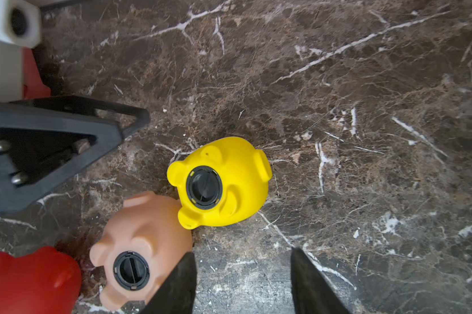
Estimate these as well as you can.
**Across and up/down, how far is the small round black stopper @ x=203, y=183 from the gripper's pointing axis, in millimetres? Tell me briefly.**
Go 47mm left and 40mm down.

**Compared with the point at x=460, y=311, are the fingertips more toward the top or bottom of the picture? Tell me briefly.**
The fingertips are closer to the top edge than the point at x=460, y=311.

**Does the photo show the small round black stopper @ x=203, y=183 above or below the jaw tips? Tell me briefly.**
The small round black stopper @ x=203, y=183 appears above the jaw tips in the photo.

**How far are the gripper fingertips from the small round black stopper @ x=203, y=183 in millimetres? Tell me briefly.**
It's 131mm.

